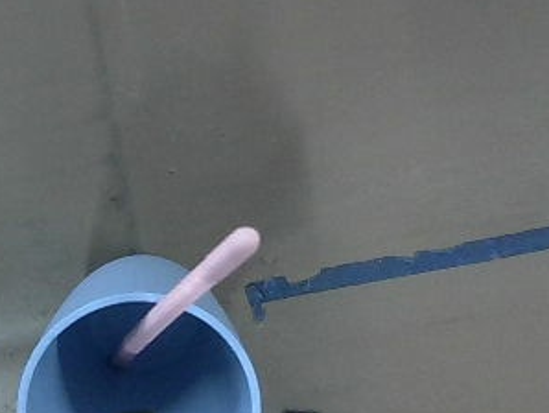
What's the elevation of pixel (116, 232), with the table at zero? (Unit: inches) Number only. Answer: 0.0
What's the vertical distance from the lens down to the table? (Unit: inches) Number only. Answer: 14.4
